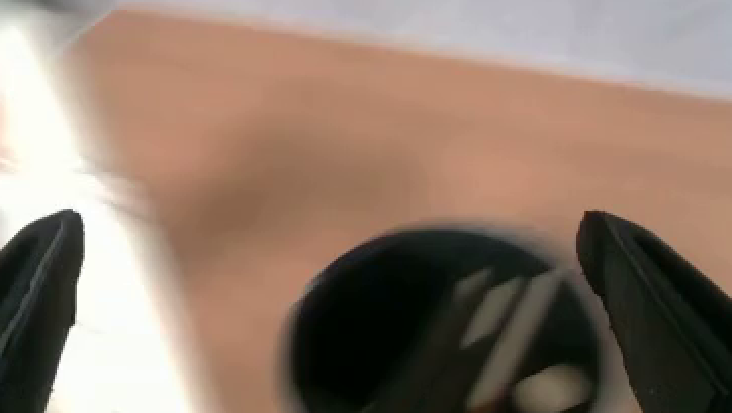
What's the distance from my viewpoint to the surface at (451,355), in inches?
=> Close to 11.9 inches.
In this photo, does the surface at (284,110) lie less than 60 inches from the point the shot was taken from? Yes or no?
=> yes
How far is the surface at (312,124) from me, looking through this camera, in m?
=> I'd say 0.811 meters.
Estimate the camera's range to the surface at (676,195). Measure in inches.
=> Around 24.8 inches.
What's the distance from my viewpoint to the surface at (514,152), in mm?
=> Maybe 711 millimeters.
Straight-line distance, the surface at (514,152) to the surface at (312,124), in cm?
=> They're about 24.4 centimeters apart.
